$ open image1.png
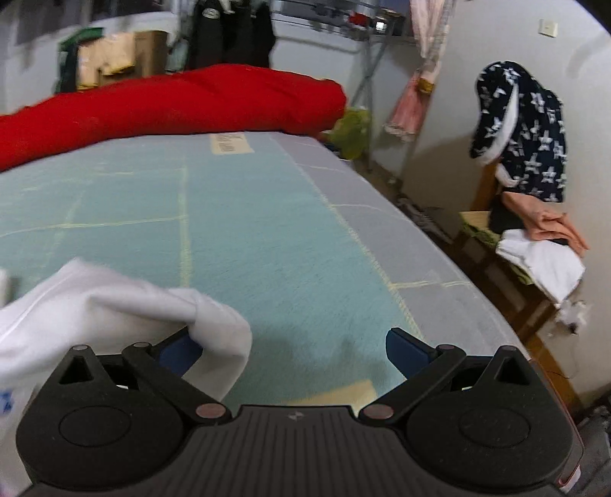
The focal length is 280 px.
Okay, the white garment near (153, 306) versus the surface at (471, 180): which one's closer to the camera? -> white garment near (153, 306)
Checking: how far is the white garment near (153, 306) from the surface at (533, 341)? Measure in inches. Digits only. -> 36.8
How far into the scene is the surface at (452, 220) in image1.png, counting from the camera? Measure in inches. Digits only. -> 56.8
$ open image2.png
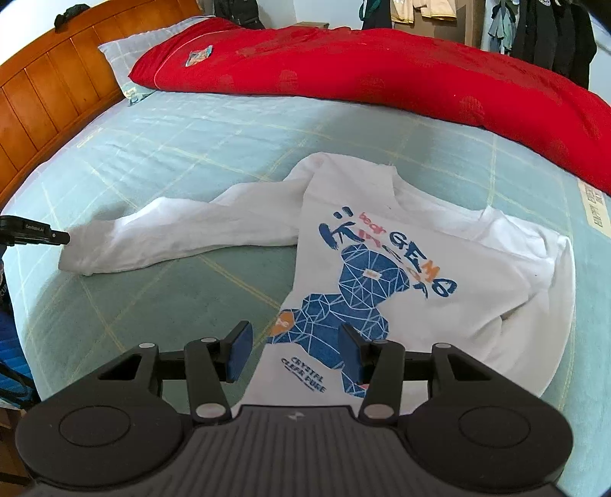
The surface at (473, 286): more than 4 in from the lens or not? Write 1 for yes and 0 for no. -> 1
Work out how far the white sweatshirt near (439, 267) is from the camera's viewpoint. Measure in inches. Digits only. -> 10.1
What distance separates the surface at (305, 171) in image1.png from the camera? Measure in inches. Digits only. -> 18.3
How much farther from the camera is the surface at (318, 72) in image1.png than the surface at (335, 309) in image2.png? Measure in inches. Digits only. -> 69.9
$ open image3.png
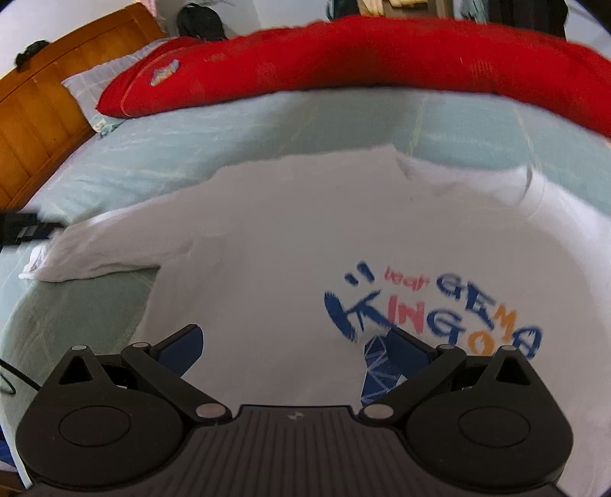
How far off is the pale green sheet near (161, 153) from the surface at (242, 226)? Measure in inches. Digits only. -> 13.1
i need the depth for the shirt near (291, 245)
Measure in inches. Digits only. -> 8.7
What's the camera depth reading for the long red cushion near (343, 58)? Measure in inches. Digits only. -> 15.3
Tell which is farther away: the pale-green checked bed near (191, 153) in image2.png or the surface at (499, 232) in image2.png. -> pale-green checked bed near (191, 153) in image2.png
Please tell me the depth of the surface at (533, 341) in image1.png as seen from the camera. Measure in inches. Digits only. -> 24.1
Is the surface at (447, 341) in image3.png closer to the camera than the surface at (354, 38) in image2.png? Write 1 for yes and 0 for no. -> 1
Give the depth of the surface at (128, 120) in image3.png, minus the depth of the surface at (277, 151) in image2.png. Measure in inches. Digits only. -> 13.4
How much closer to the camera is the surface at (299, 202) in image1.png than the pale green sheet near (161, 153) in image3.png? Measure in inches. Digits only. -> 3.2
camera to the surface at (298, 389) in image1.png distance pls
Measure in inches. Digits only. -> 6.8
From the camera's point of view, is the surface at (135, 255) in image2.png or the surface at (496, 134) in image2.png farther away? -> surface at (496, 134) in image2.png
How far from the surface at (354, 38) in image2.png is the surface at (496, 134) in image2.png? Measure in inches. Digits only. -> 18.2
